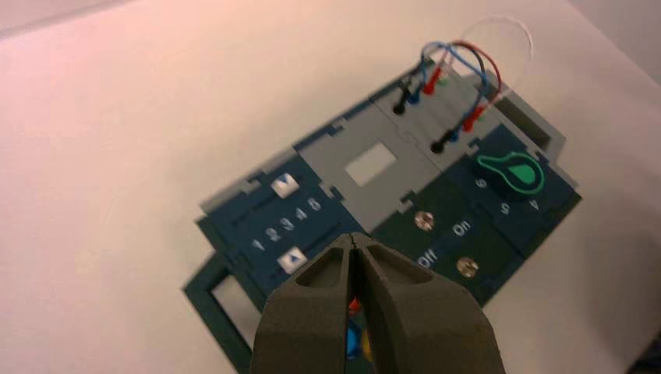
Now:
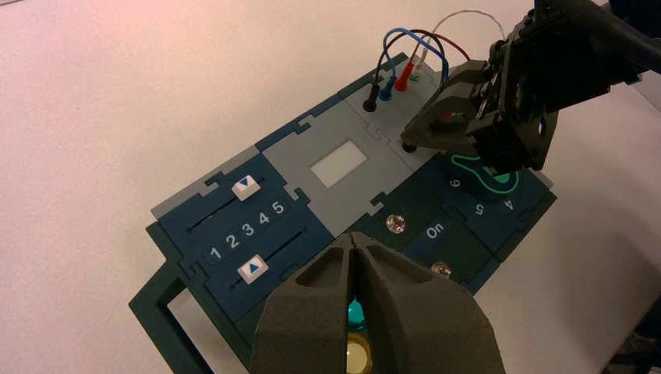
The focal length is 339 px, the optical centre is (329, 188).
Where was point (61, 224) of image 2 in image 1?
[114, 217]
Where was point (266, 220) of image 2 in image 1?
[304, 215]
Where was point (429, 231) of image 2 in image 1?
[456, 228]
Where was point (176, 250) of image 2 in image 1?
[223, 242]
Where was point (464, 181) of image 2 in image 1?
[489, 181]
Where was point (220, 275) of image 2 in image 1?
[262, 265]
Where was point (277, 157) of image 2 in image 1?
[312, 157]
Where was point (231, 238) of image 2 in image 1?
[271, 231]
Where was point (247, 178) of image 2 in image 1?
[286, 176]
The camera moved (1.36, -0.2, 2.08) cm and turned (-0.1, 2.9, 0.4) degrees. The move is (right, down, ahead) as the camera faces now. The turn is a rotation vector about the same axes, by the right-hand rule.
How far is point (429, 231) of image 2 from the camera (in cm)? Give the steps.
In image 1: (456, 228)
Lens distortion: small
With the camera's turn undone = (456, 228) rotated by (0.1, -2.9, -0.4) degrees = (437, 226)
Shift in x = 437 - 429 = 8 px, too small to triangulate
Depth ≈ 29.2 cm
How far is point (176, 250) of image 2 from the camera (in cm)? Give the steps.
In image 1: (223, 242)
Lens distortion: small
With the camera's turn undone = (223, 242) rotated by (0.1, -2.9, -0.4) degrees = (204, 243)
Shift in x = 204 - 176 = 28 px
Pixels from centre = 204 - 329 = -125 px
Depth = (focal length × move right - pixels from centre × move ahead) / shift = (339 × 1.36 - (-125) × 2.08) / 28 = (461.04 - (-260)) / 28 = 721.04 / 28 = 25.8 cm
